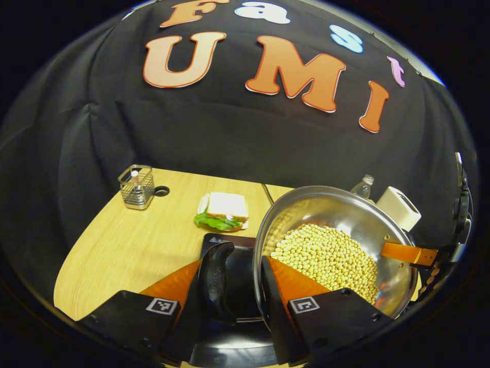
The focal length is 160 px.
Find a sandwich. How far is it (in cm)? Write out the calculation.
Position in the image: (223, 210)
Opposite edges: (197, 208), (248, 214)
Size in pixels = √((248 - 197)² + (214 - 208)²) = 51 px
Physical size ≈ 12.9 cm
Distance from the camera = focal length × physical size / size in pixels = 160 × 12.9 / 51 = 40.5 cm
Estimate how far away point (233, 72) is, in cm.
41.8
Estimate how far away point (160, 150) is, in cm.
59.5
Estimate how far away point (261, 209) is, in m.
0.465
